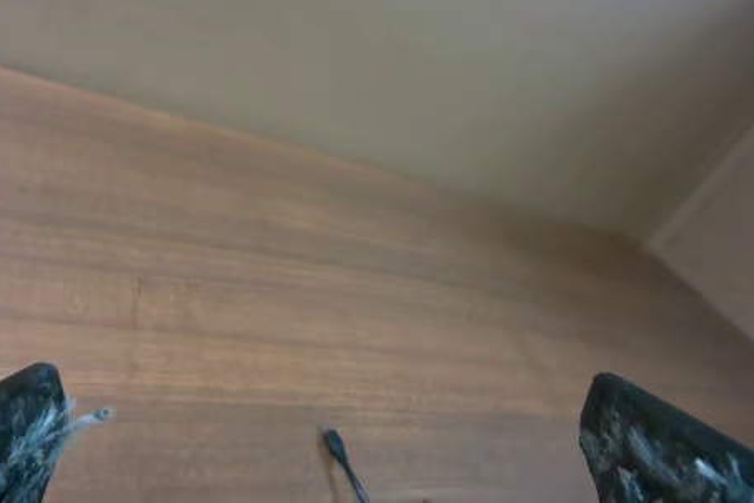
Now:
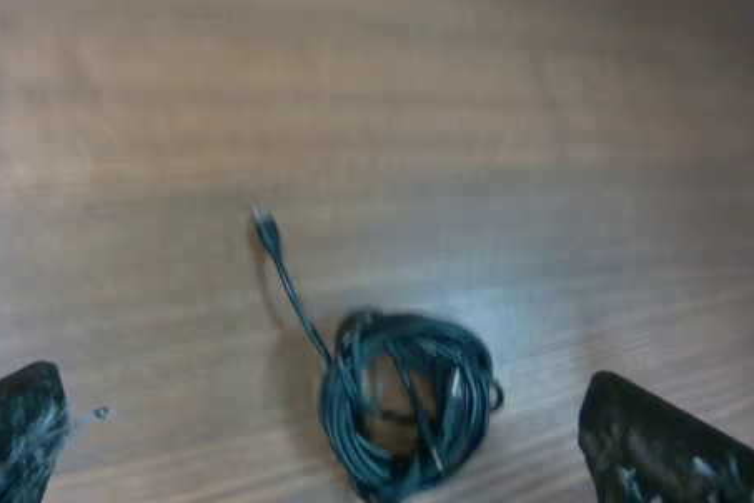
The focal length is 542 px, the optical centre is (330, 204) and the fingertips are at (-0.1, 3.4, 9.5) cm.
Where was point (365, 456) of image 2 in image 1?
out of view
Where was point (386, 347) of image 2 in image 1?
out of view
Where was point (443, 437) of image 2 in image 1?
out of view
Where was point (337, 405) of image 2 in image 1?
out of view
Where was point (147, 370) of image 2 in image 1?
out of view
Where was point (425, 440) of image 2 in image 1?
out of view
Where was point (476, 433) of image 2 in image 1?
out of view
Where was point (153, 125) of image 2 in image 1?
[242, 358]
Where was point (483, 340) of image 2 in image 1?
out of view
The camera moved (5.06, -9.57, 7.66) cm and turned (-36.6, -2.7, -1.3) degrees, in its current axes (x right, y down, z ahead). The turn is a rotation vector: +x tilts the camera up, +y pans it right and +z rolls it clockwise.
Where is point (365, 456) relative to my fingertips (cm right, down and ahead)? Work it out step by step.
In image 1: out of view, so can't triangulate
Estimated depth ≈ 25.4 cm
Right of the camera = (x − centre x) × depth ÷ focal length = (365 − 330) × 25.4 ÷ 542 = 1.6 cm
Down from the camera = (y − centre y) × depth ÷ focal length = (456 − 204) × 25.4 ÷ 542 = 11.8 cm
Offset = (right, down, depth) − fingertips = (1.6, 11.8, 25.4) − (-0.1, 3.4, 9.5) = (1.7, 8.4, 15.9) cm
Between the fingers? no
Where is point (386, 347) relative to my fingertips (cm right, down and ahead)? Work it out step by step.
In image 1: out of view, so can't triangulate
Estimated depth ≈ 28.2 cm
Right of the camera = (x − centre x) × depth ÷ focal length = (386 − 330) × 28.2 ÷ 542 = 2.9 cm
Down from the camera = (y − centre y) × depth ÷ focal length = (347 − 204) × 28.2 ÷ 542 = 7.4 cm
Offset = (right, down, depth) − fingertips = (2.9, 7.4, 28.2) − (-0.1, 3.4, 9.5) = (3.0, 4.0, 18.7) cm
Between the fingers? no
